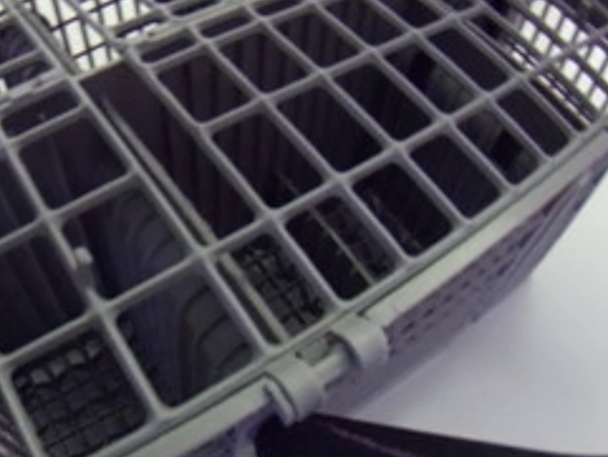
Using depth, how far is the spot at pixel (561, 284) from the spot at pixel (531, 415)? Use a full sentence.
From the spot at pixel (561, 284) to the spot at pixel (531, 415) it is 64 mm.
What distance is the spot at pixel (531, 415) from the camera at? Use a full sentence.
In camera coordinates, the spot at pixel (531, 415) has a depth of 207 mm.
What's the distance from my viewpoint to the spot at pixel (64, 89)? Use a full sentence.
Relative to the camera, the spot at pixel (64, 89) sits at a depth of 113 mm.
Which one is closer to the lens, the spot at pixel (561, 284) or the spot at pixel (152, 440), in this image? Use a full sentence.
Of the spot at pixel (561, 284) and the spot at pixel (152, 440), the lower depth value goes to the spot at pixel (152, 440).
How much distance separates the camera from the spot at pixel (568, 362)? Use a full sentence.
Seen from the camera, the spot at pixel (568, 362) lies at a depth of 222 mm.
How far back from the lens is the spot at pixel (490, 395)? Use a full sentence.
The camera depth at the spot at pixel (490, 395) is 209 mm.
